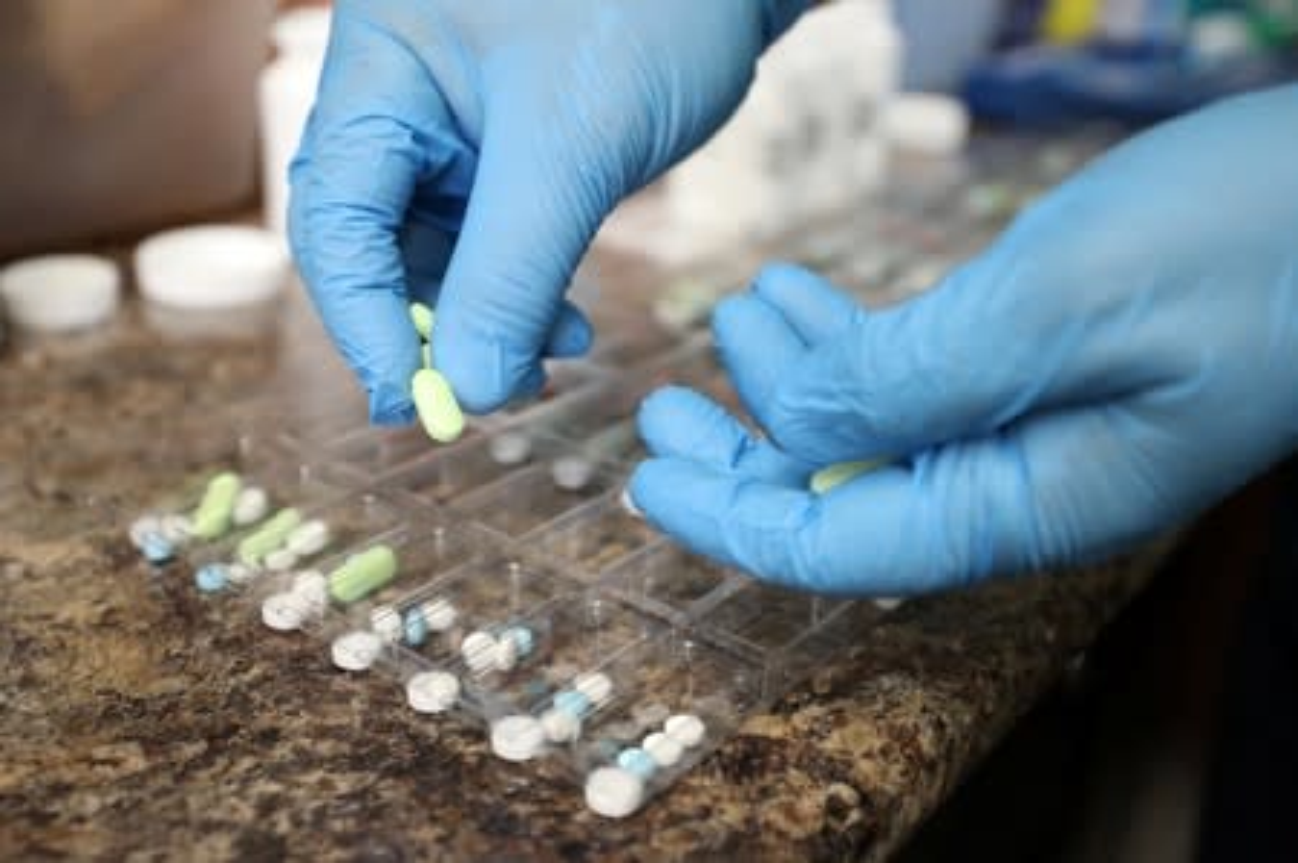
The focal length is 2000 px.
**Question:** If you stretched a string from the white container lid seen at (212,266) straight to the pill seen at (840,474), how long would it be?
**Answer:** 26.0cm

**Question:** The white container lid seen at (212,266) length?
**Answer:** 4.5cm

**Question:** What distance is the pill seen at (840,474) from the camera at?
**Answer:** 41.5cm

